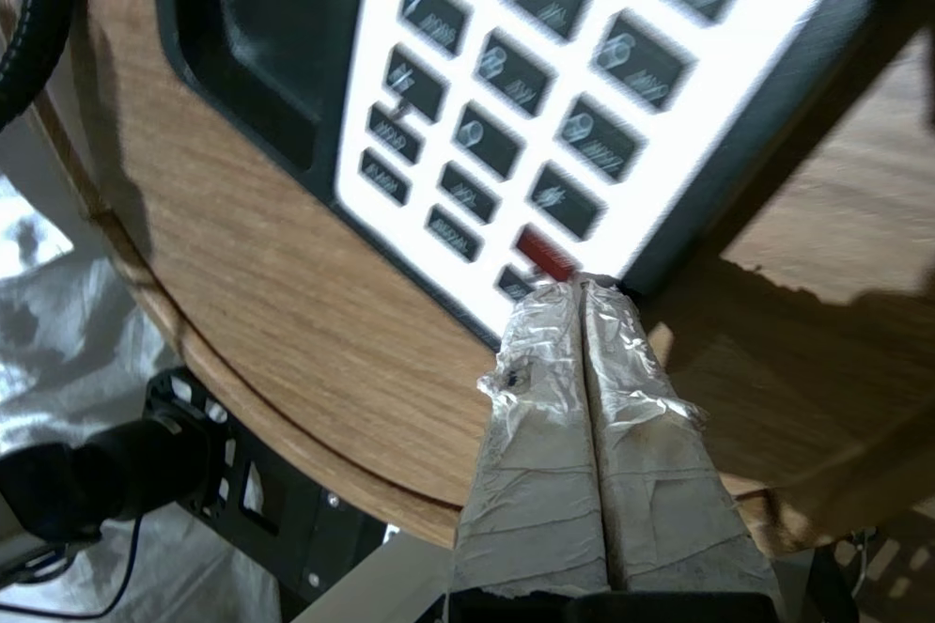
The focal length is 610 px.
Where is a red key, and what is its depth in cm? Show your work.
Position in the image: (536, 247)
Edges: (520, 235), (570, 274)
Size in pixels = √((570 − 520)² + (274 − 235)²) = 63 px
Real size ≈ 1.3 cm
Distance = focal length × real size / size in pixels = 610 × 1.3 / 63 = 12.6 cm
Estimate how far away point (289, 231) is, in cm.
21.5
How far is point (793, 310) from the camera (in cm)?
13.7
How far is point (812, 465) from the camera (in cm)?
15.1
